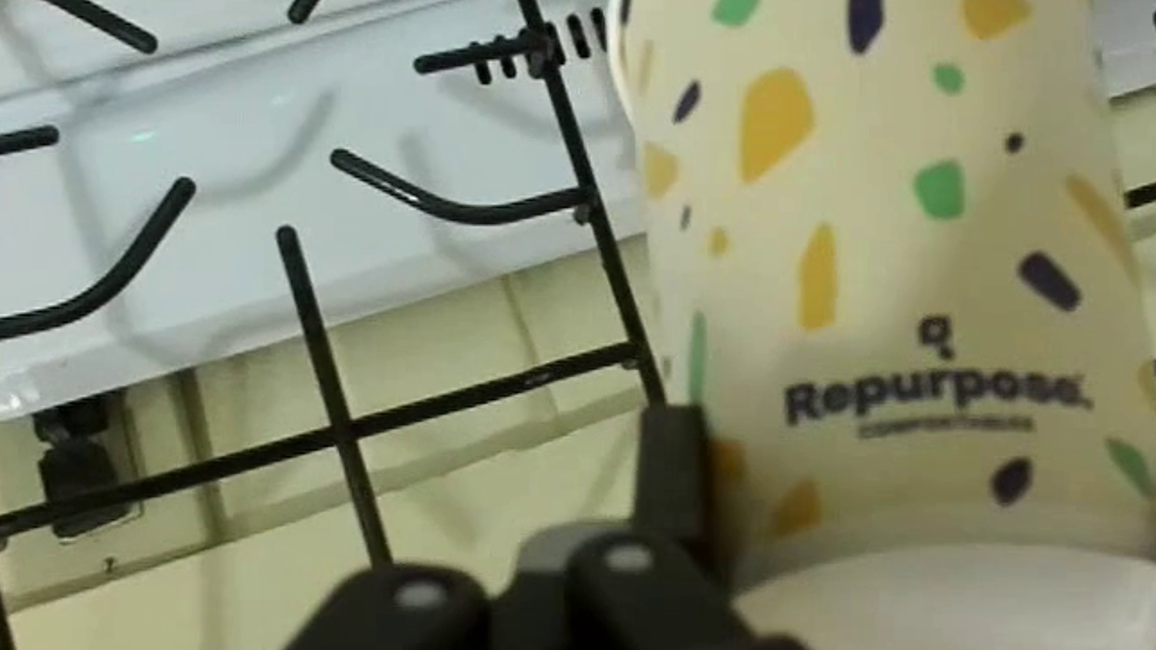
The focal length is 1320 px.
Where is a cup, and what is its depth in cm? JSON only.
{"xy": [851, 2], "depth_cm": 17.0}
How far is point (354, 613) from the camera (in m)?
0.112
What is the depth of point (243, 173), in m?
0.536
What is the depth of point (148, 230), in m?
0.509
